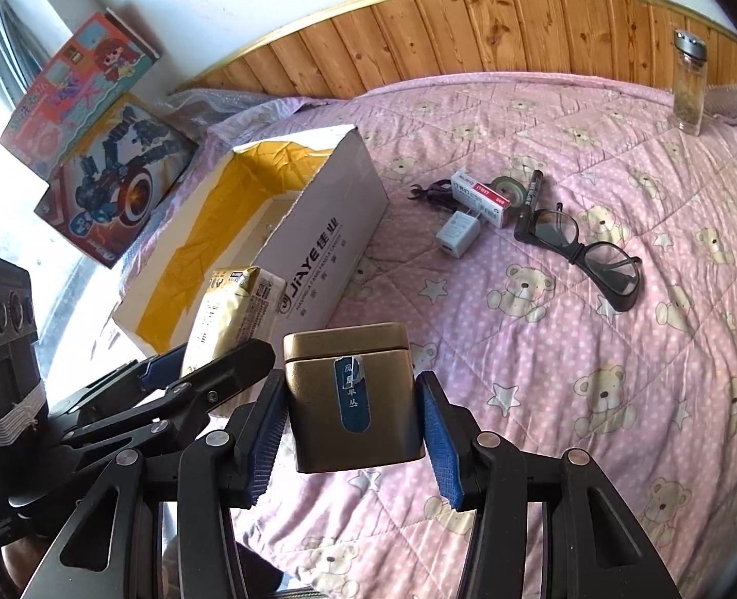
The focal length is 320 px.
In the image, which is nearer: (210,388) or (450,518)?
(210,388)

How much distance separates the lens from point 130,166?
63.6 cm

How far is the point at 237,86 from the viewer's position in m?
0.680

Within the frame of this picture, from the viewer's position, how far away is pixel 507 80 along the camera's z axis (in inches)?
18.52

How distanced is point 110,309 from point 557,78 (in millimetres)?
1071

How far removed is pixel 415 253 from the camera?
1.114 ft

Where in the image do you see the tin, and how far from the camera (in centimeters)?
(354, 402), 10.5 centimeters

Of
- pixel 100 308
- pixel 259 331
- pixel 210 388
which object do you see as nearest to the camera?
pixel 210 388

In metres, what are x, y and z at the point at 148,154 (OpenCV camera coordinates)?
(-0.612, -0.407, 0.665)

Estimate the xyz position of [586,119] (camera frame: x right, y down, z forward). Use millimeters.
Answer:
(351, -279, 353)

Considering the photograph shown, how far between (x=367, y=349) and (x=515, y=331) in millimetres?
195

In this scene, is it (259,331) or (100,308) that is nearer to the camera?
(259,331)

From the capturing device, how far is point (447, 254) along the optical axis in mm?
326

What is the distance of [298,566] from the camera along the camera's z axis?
0.201 m

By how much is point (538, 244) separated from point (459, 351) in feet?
0.449

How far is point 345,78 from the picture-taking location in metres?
0.600

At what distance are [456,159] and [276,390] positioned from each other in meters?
0.404

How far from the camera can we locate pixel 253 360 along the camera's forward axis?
0.134 m
